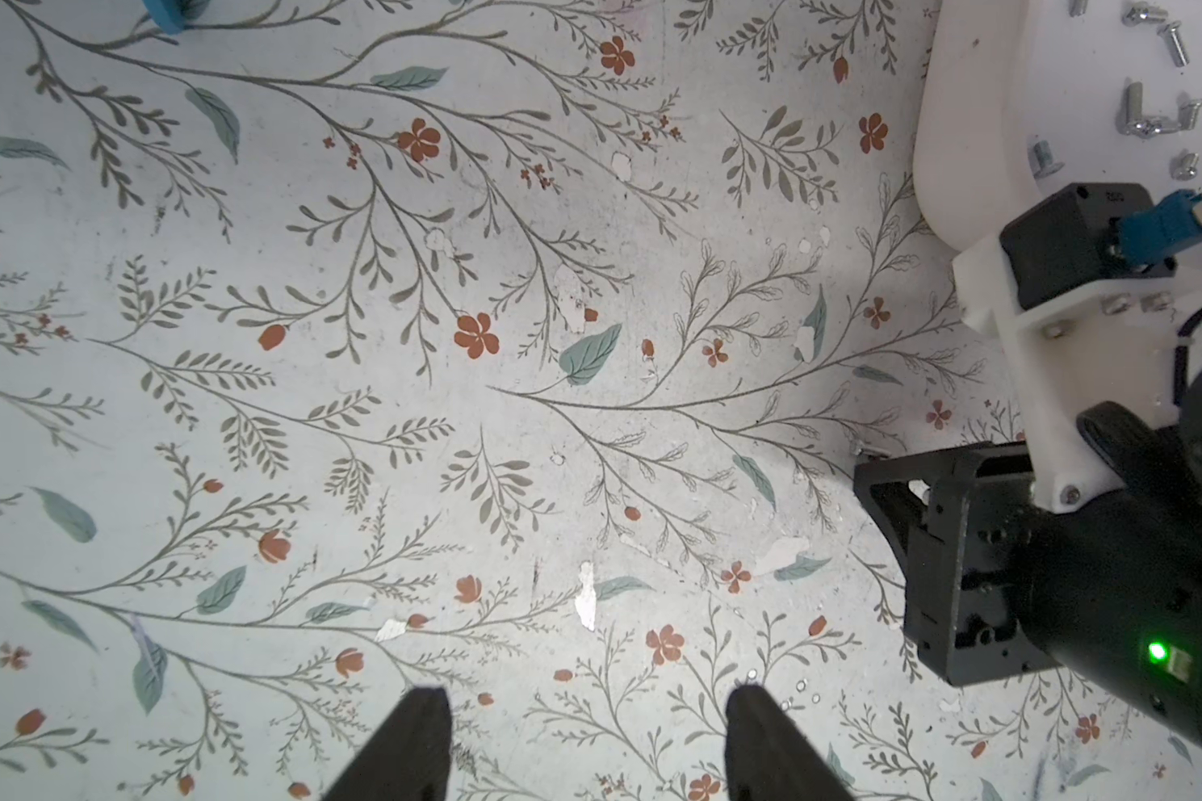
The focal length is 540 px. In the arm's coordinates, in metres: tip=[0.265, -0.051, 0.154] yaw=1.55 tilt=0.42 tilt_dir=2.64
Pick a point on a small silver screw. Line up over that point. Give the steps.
Small silver screw: at (1169, 30)
Where the gripper would land: (528, 495)
Gap right in the image ≈ 0.324 m
Gap up in the image ≈ 0.210 m
Image right, in the arm's axes = (cos(yaw), sin(yaw)) = (cos(1.55), sin(1.55)) = (0.021, 1.000)
Image up, in the arm's axes = (-sin(yaw), cos(yaw)) = (-1.000, 0.021)
Move = gap right · image right + gap up · image up = 0.324 · (0.021, 1.000) + 0.210 · (-1.000, 0.021) = (-0.203, 0.328) m
New position = tip + move = (0.265, -0.051) + (-0.203, 0.328) = (0.062, 0.277) m
Length of the move = √((-0.203)² + 0.328²) = 0.386 m
Already lined up (within 0.02 m)? 0.386 ≥ 0.02, so no
